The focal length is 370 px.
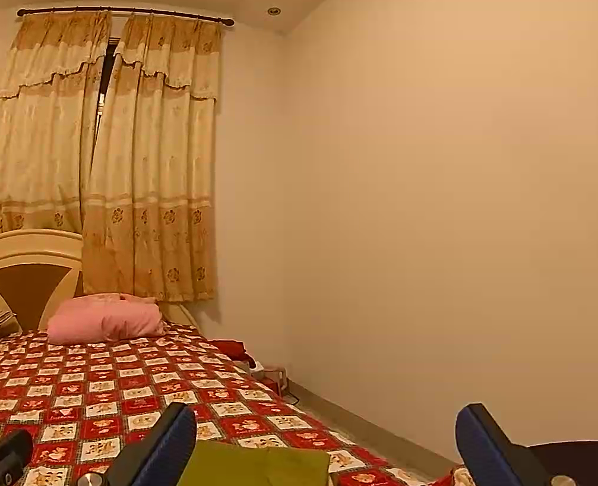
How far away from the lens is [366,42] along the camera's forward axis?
178.0 cm

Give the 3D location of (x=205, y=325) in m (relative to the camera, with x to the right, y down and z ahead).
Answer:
(-0.578, 0.494, 2.144)

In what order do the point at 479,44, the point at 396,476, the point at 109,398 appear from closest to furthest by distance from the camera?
the point at 396,476 < the point at 109,398 < the point at 479,44

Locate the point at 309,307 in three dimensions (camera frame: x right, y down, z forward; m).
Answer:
(0.060, 0.385, 2.154)

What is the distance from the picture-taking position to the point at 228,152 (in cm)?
232.5

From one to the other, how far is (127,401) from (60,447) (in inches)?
9.32

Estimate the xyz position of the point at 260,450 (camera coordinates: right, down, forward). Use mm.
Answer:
(-60, 291, 456)

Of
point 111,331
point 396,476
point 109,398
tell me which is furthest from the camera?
point 111,331

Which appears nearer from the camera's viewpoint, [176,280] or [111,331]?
[111,331]

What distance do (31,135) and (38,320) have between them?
106.5 cm

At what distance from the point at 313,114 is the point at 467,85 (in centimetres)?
110.5

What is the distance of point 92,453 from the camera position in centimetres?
47.6

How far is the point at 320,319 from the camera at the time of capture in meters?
2.042

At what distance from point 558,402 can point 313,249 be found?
1.538 metres

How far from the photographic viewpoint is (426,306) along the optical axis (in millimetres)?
1400

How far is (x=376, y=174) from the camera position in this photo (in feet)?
5.592

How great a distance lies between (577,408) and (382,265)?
1.043 meters

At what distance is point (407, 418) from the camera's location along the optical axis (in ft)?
4.706

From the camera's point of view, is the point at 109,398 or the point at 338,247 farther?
the point at 338,247

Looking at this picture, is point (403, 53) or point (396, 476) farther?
point (403, 53)

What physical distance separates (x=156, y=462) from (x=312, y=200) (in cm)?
210.8

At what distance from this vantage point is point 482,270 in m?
1.185

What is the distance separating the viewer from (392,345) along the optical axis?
1550 millimetres
